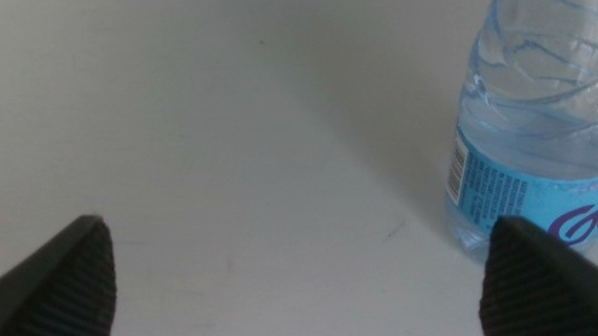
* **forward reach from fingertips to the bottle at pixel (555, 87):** 107 millimeters
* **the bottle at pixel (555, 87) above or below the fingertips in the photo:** above
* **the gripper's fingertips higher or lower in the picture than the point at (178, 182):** lower
